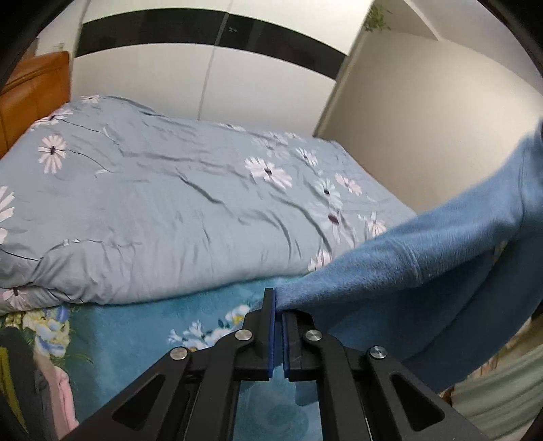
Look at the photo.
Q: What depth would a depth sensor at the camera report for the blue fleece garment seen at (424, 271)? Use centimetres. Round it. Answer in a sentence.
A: From where the picture was taken, the blue fleece garment seen at (424, 271) is about 8 centimeters away.
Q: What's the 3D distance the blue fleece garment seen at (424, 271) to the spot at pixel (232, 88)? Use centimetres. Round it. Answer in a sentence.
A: In the real scene, the blue fleece garment seen at (424, 271) and the spot at pixel (232, 88) are separated by 139 centimeters, point to point.
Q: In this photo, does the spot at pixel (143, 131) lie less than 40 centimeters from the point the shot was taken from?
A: no
